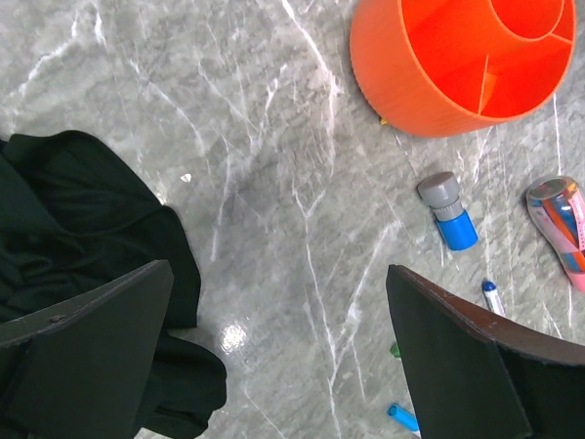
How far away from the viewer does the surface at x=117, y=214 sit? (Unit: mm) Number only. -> 257
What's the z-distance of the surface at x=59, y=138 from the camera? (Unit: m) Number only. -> 0.249
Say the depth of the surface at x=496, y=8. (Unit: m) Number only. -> 0.267
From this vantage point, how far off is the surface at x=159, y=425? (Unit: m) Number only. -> 0.249
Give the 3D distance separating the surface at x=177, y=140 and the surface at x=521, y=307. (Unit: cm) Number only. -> 37.0
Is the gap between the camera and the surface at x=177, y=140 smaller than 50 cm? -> yes
